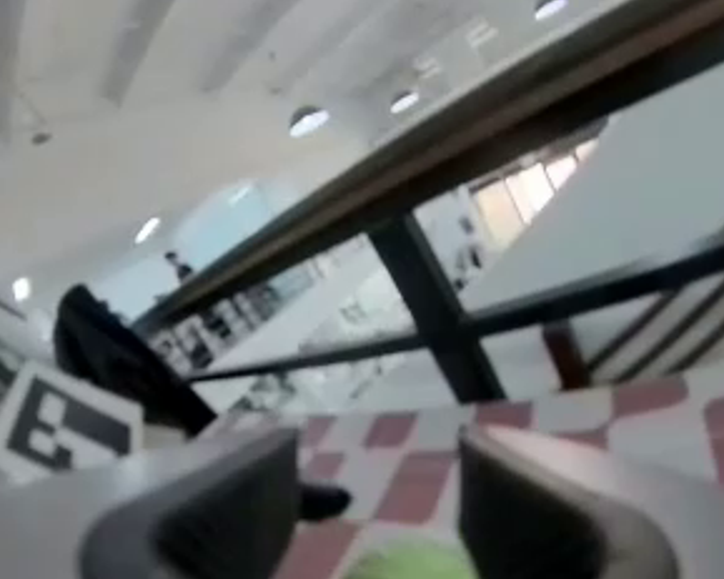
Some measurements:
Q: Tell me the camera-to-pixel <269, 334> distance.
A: 557 centimetres
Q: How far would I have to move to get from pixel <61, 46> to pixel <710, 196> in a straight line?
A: 528 centimetres
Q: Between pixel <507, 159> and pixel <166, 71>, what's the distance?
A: 555 centimetres
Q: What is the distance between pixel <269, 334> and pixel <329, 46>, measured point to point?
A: 480 centimetres
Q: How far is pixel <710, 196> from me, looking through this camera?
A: 132 centimetres
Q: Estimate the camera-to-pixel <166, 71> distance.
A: 427 centimetres
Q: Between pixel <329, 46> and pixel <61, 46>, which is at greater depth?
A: pixel <329, 46>
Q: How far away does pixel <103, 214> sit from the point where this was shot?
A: 418 centimetres
